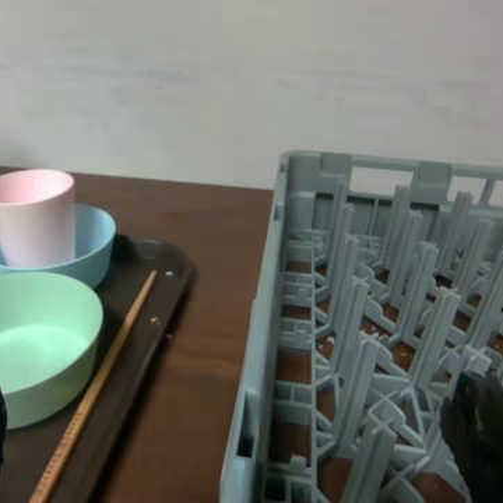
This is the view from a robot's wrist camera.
> To place a caption next to the chopstick located at (52, 472) outside the gap between the chopstick located at (52, 472) and the gripper, should it sit to the right or left of the chopstick located at (52, 472)?
left
> Which way should the wrist camera pan, left or right, to push the mint-green bowl located at (13, 329) out of the image soonest?
right
